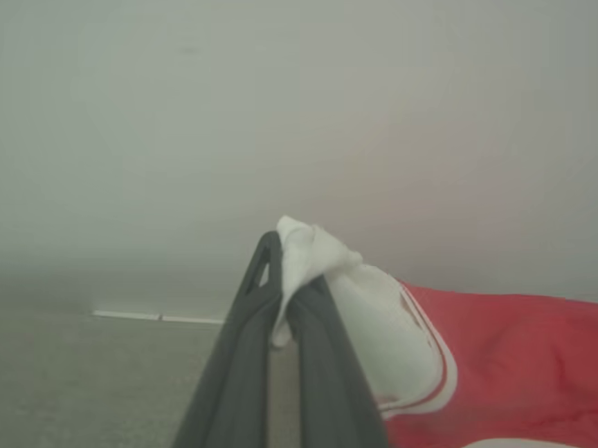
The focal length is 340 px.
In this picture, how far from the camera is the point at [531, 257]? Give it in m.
0.414 m
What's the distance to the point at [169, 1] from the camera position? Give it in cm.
25.3 cm
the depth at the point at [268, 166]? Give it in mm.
338 mm
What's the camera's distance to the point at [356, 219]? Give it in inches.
14.8 in
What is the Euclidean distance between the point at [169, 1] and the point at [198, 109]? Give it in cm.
8.6 cm
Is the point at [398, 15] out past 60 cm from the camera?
No
